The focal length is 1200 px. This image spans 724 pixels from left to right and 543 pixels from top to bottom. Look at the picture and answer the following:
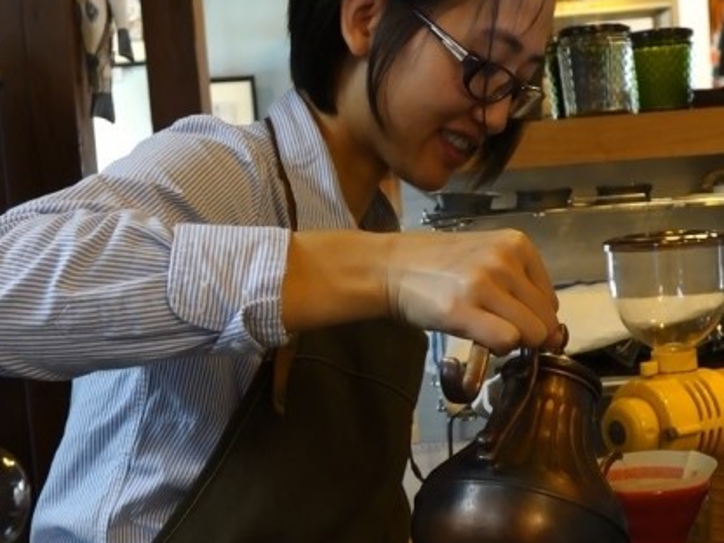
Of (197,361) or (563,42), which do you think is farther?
(563,42)

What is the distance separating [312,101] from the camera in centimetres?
99

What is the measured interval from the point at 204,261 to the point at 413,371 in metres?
0.41

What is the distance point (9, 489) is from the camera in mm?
1613

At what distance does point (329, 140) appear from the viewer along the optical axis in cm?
99

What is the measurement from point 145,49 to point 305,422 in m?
0.96

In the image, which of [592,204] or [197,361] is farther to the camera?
[592,204]

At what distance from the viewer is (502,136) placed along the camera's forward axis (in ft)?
3.59

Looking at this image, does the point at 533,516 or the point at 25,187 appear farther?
the point at 25,187

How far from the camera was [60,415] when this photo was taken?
1.72 m

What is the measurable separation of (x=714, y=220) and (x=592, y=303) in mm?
309

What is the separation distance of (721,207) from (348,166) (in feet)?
3.08

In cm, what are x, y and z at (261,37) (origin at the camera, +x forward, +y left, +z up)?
(338, 28, 65)

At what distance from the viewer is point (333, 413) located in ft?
3.11

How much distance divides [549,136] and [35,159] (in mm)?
722

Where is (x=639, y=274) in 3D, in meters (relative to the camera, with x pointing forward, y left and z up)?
(1.45, -0.34, 0.00)

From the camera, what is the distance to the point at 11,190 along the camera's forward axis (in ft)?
5.55

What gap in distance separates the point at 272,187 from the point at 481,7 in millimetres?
206

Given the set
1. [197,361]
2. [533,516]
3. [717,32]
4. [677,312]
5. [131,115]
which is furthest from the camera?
[717,32]

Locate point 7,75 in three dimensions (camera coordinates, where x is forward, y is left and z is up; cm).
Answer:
(171, 50, 27)

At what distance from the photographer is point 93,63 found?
176 centimetres

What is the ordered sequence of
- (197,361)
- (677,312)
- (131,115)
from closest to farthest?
(197,361) → (677,312) → (131,115)

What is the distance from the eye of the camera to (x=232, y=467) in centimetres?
88
